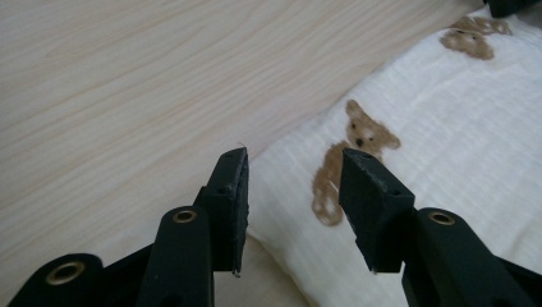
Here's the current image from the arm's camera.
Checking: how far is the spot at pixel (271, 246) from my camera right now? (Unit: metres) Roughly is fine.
roughly 0.14 m

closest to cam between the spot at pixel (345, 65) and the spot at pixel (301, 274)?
the spot at pixel (301, 274)

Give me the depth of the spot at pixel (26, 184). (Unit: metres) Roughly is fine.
roughly 0.16 m

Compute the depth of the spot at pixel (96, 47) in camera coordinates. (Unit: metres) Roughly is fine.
roughly 0.21 m

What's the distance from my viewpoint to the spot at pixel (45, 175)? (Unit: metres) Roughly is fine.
roughly 0.16 m

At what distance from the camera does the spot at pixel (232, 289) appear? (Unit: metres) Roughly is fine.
roughly 0.13 m

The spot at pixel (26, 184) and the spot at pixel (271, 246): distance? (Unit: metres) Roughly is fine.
roughly 0.14 m

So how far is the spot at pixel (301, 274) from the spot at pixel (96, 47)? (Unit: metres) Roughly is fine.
roughly 0.22 m

